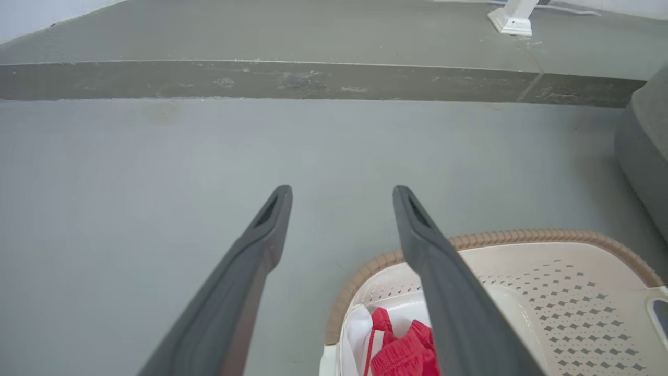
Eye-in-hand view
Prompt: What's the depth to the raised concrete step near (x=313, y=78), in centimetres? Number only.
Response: 44.0

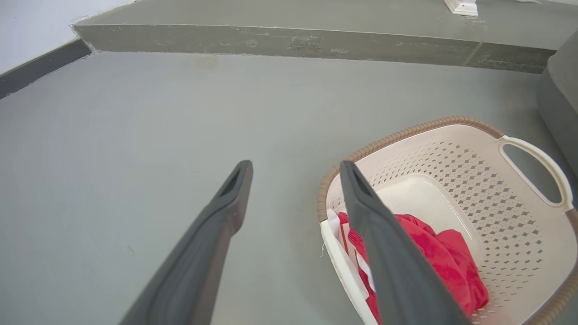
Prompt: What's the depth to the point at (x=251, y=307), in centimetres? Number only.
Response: 31.5

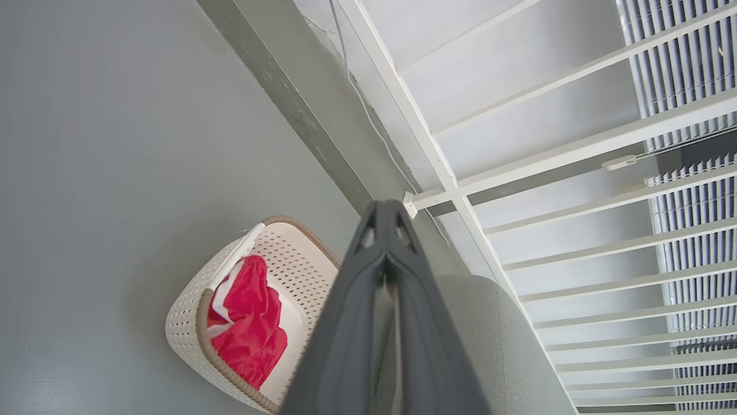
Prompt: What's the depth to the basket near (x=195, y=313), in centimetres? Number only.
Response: 33.6

